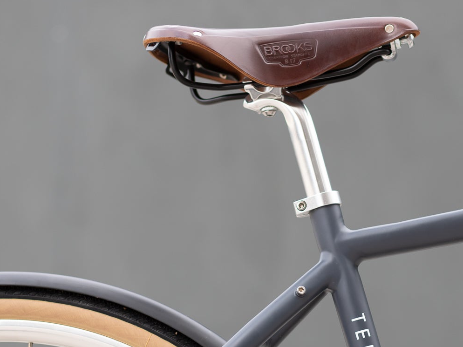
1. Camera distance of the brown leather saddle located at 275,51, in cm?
It's roughly 73.4 centimetres from the lens.
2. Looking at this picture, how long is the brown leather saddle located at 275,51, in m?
0.275 metres.
